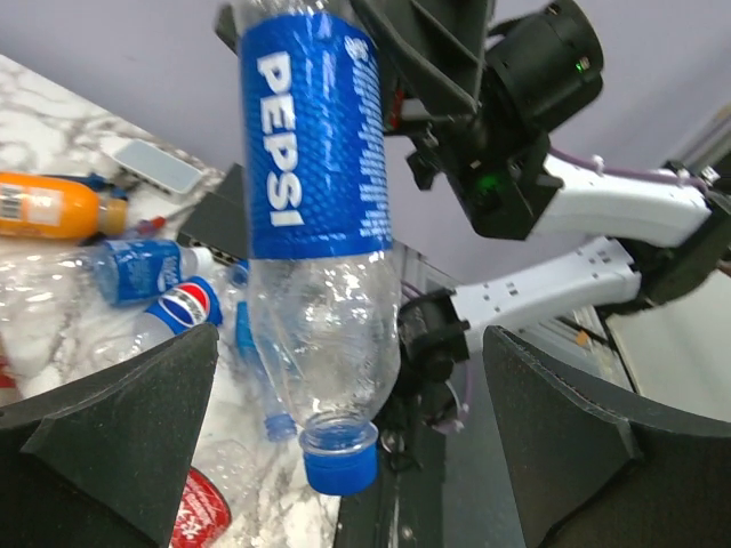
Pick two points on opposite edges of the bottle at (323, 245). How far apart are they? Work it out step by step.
Physical size ≈ 5.0 cm
Opposite edges: (250, 249), (391, 242)
Apparent size = √((391 - 250)² + (249 - 242)²) = 141 px
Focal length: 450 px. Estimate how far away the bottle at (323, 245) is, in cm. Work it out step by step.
Depth = focal length × physical size / apparent size = 450 × 5.0 / 141 = 16.0 cm
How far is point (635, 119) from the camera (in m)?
0.636
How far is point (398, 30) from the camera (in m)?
0.165
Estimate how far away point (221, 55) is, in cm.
64.6
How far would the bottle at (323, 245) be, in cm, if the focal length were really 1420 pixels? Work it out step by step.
Depth = focal length × physical size / apparent size = 1420 × 5.0 / 141 = 50.4 cm
